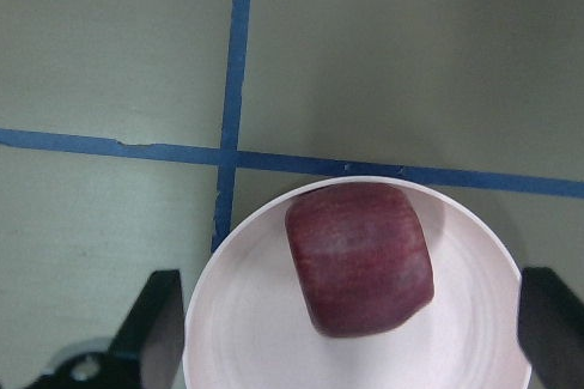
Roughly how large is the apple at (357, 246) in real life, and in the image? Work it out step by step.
Real size ≈ 7.4 cm
Edges: (340, 183), (382, 332)
Apparent size = √((382 - 340)² + (332 - 183)²) = 155 px
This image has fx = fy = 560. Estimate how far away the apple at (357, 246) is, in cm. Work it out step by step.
Depth = focal length · real size / apparent size = 560 · 7.4 / 155 = 26.7 cm
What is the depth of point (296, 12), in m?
0.312
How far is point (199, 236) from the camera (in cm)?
32.8
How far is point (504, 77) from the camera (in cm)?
32.2
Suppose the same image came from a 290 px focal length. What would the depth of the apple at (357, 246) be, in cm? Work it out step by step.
Depth = focal length · real size / apparent size = 290 · 7.4 / 155 = 13.8 cm
